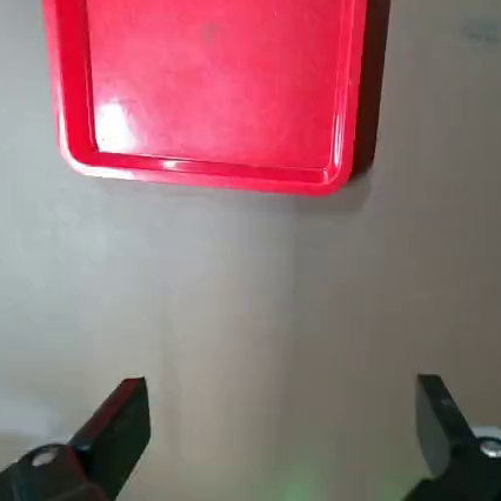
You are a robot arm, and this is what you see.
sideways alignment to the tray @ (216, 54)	9.4 cm to the left.
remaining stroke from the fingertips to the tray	35.6 cm.
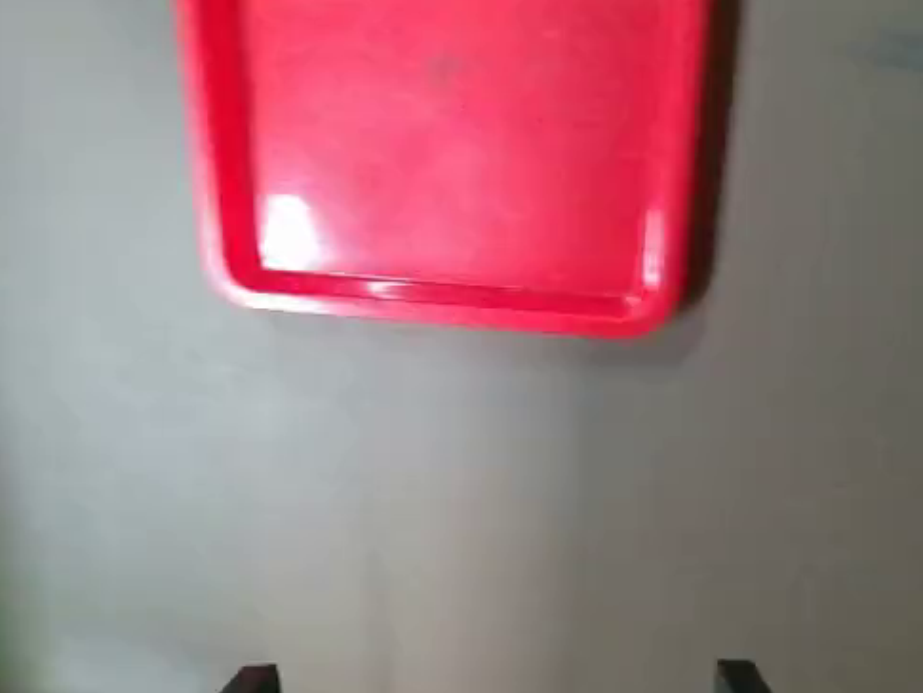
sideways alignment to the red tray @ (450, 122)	5.5 cm to the left.
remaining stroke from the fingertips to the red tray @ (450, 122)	35.4 cm.
